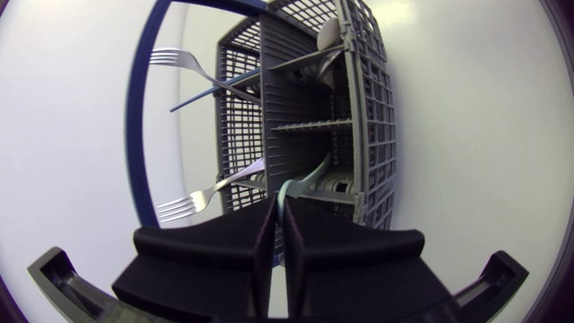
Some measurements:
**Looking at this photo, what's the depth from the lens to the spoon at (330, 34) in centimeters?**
12.1

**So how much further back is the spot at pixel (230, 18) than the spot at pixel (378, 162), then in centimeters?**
26.6

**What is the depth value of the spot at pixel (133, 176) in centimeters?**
8.3

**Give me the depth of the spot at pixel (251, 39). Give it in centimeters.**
19.6

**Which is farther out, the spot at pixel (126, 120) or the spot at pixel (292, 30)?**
spot at pixel (292, 30)

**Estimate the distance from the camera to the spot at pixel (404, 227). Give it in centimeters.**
18.3

